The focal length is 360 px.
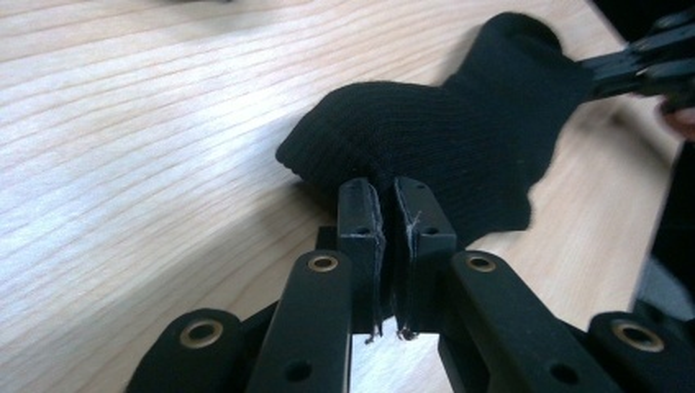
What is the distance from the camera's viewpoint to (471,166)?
0.16m

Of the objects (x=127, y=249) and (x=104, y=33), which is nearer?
(x=127, y=249)

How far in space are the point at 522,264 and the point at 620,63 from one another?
0.17 meters

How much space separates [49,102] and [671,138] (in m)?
0.49

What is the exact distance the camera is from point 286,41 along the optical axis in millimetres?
160

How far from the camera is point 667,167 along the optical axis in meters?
0.32

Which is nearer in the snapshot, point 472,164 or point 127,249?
point 127,249

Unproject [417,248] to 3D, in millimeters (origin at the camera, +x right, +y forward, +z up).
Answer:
(15, 77, -11)

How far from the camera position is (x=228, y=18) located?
150 mm

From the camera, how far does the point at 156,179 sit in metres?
0.11

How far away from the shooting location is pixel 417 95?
147 mm

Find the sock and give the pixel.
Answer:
[443, 140]

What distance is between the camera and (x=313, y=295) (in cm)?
6.3

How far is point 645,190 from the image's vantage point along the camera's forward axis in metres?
0.28

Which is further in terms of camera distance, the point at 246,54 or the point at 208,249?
the point at 246,54

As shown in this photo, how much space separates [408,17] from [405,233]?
7.13 inches

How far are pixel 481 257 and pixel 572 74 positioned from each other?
21.1cm

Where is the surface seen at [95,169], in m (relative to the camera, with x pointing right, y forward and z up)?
(-0.074, 0.104, 0.008)
